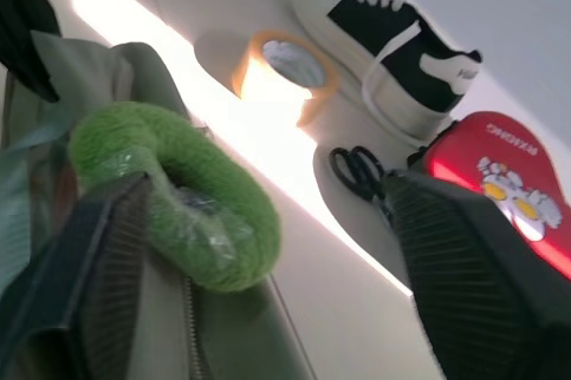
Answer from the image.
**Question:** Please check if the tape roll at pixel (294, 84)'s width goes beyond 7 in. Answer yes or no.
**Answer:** No

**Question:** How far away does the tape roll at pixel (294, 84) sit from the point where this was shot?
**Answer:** 44.5 cm from the camera.

